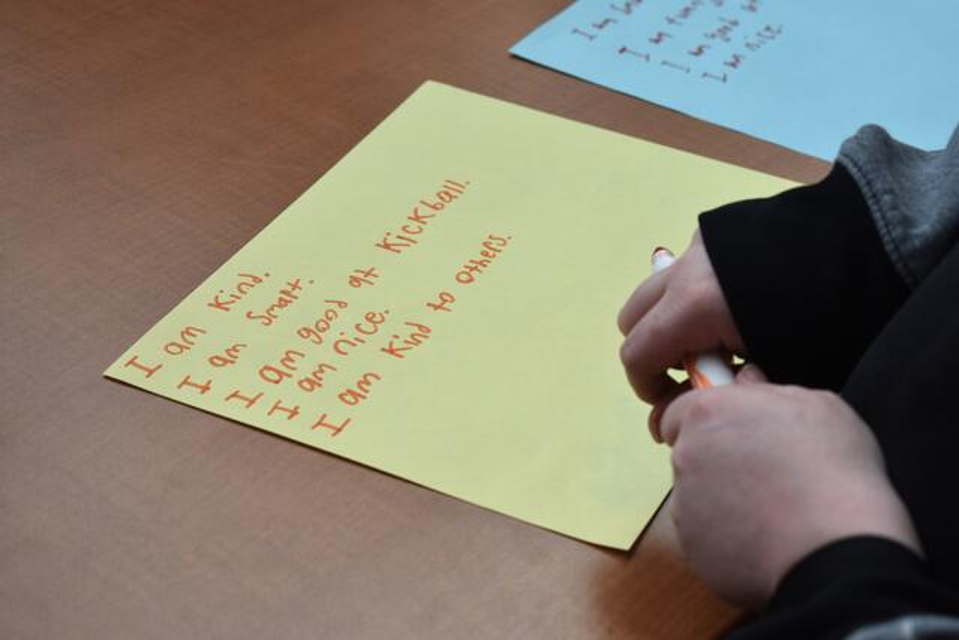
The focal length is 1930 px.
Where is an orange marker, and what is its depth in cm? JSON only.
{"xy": [699, 361], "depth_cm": 79.1}
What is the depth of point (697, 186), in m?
0.94
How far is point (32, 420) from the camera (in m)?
0.79
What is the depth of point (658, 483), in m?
0.77
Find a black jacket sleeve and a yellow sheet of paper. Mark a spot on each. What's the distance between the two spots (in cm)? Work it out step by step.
Black jacket sleeve: pixel (805, 279), depth ≈ 78.9 cm
Yellow sheet of paper: pixel (484, 328), depth ≈ 84.3 cm
Gap in the image plane ≈ 13.2 cm
Depth gap = 84.3 − 78.9 = 5.4 cm
Total distance = √(gap in the image plane² + depth gap²) = √(13.2² + 5.4²) = 14.3 cm
